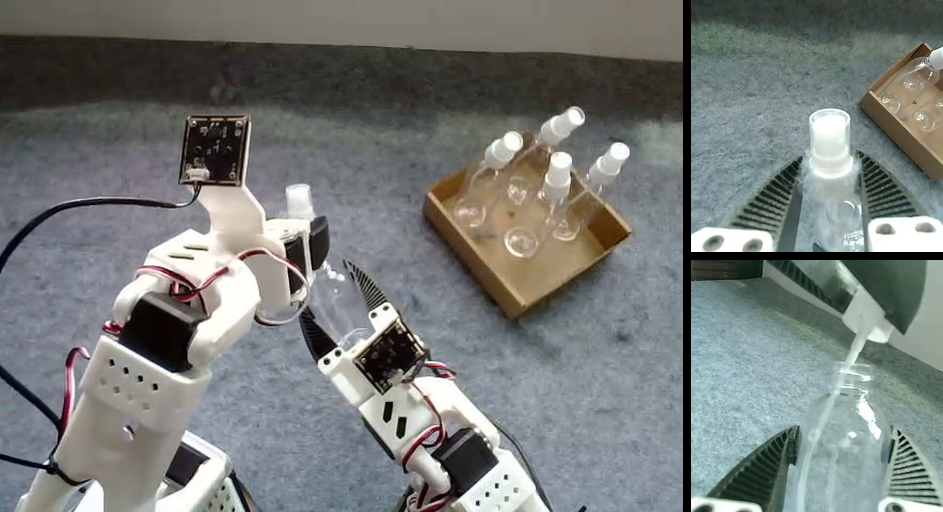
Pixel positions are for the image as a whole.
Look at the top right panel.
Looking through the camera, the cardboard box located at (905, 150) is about 0.330 m away.
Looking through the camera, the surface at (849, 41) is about 0.394 m away.
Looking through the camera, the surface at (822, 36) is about 0.383 m away.
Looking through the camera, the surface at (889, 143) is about 0.337 m away.
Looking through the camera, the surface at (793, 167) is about 0.115 m away.
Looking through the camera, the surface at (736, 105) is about 0.303 m away.
